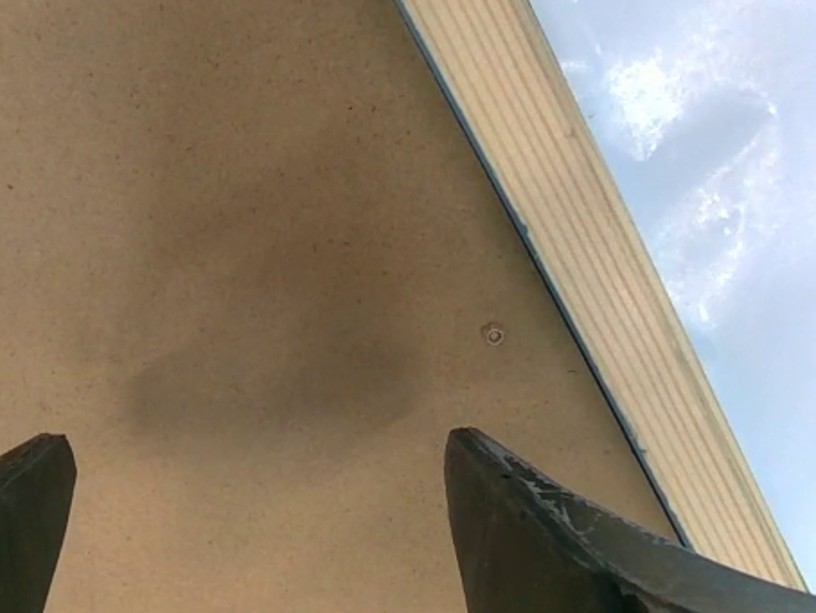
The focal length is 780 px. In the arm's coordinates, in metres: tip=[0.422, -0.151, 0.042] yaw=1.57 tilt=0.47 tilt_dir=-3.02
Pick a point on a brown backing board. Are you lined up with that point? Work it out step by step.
Brown backing board: at (115, 222)
Where the gripper would land: (269, 394)
Gap right in the picture ~ -0.030 m
Gap up in the picture ~ 0.038 m
Picture right, in the arm's axes = (cos(yaw), sin(yaw)) = (cos(1.57), sin(1.57)) = (0.001, 1.000)
Picture up, in the arm's axes = (-sin(yaw), cos(yaw)) = (-1.000, 0.001)
Move = gap right * picture right + gap up * picture up = -0.030 * (0.001, 1.000) + 0.038 * (-1.000, 0.001) = (-0.038, -0.030) m
Target = tip + move = (0.422, -0.151) + (-0.038, -0.030) = (0.384, -0.181) m
Distance to move = sqrt((-0.038)**2 + (-0.030)**2) = 0.048 m
Lined up (within 0.02 m)? 0.048 >= 0.02, so no
